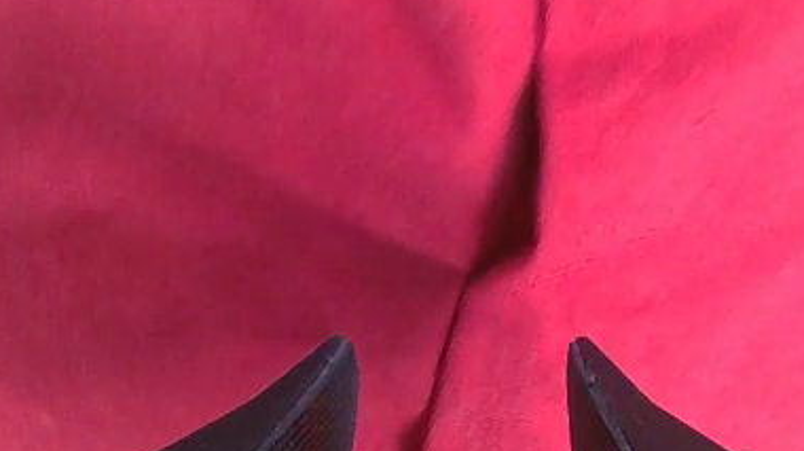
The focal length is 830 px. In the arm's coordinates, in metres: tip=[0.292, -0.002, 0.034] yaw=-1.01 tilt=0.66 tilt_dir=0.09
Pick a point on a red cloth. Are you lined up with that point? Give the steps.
Red cloth: at (187, 20)
Going straight down, the gripper lands at: (427, 318)
Gap right in the image ~ -0.040 m
Gap up in the image ~ 0.059 m
Image right, in the arm's axes = (cos(yaw), sin(yaw)) = (cos(-1.01), sin(-1.01)) = (0.532, -0.847)
Image up, in the arm's axes = (-sin(yaw), cos(yaw)) = (0.847, 0.532)
Move = gap right * image right + gap up * image up = -0.040 * (0.532, -0.847) + 0.059 * (0.847, 0.532) = (0.029, 0.065) m
New position = tip + move = (0.292, -0.002) + (0.029, 0.065) = (0.321, 0.063) m
Length of the move = sqrt(0.029**2 + 0.065**2) = 0.071 m
Lined up (within 0.02 m)? 0.071 >= 0.02, so no
